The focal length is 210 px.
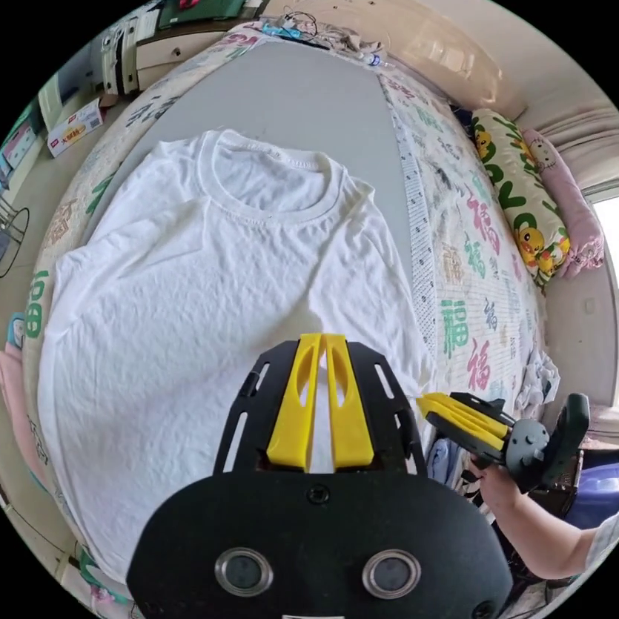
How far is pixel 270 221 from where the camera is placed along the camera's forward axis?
0.906 feet

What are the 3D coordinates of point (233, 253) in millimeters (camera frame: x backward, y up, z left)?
(-253, 72, 96)

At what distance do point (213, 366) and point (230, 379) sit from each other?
0.025m

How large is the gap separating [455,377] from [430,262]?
26.0 cm

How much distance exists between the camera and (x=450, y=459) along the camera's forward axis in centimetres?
29.5

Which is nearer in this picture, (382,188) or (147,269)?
(147,269)

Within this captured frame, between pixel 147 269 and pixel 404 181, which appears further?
pixel 404 181

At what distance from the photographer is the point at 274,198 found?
28.4cm

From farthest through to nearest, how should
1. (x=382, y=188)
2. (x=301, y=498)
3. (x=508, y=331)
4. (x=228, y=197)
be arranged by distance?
(x=508, y=331) → (x=382, y=188) → (x=228, y=197) → (x=301, y=498)

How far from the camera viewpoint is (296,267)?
0.275 metres

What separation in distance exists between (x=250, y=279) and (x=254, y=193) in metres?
0.135

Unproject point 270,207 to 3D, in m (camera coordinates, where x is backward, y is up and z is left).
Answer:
(-0.280, 0.147, 0.057)

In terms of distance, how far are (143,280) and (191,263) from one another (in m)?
0.066

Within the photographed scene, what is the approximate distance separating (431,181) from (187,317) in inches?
25.75

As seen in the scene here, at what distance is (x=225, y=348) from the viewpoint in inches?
9.08

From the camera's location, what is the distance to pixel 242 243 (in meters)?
0.259

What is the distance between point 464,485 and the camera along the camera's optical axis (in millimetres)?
245

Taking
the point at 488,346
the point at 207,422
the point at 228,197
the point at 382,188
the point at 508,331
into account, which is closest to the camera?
the point at 207,422

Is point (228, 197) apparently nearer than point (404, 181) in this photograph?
Yes

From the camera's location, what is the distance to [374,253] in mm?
311

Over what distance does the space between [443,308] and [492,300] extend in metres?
0.300

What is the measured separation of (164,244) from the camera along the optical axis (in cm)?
22.5

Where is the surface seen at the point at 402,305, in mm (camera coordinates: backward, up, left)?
(-313, 8, -148)
